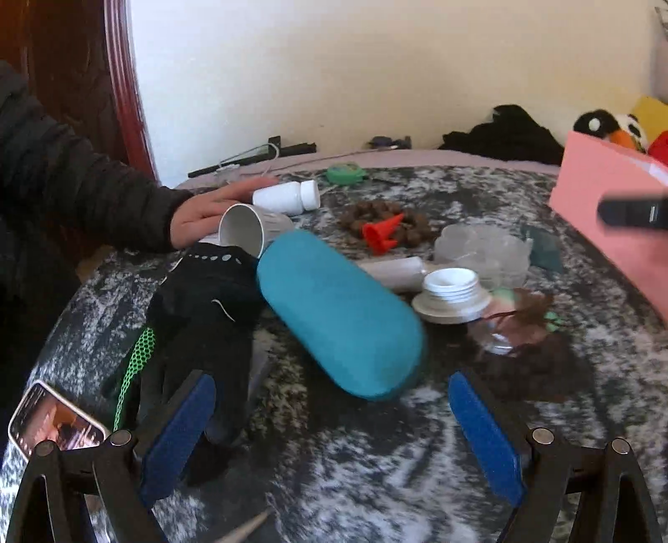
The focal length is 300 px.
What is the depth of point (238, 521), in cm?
11.0
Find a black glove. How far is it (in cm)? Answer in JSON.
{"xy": [196, 309], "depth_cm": 19.5}
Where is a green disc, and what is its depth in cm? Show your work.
Pixel: (345, 173)
Opposite edges: (325, 175), (366, 173)
Span in pixels = √((366 - 325)² + (175 - 173)²) = 41 px
Real span ≈ 6.3 cm
Depth = focal length · real span / span in pixels = 300 · 6.3 / 41 = 46.1 cm
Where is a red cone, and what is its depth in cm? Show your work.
Pixel: (382, 232)
Opposite edges: (381, 220), (389, 250)
Span in pixels = √((389 - 381)² + (250 - 220)²) = 31 px
Real span ≈ 3.1 cm
Depth = focal length · real span / span in pixels = 300 · 3.1 / 31 = 30.0 cm
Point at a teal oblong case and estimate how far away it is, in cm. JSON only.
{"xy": [340, 315], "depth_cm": 17.6}
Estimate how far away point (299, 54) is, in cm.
54.1
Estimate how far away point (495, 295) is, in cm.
21.2
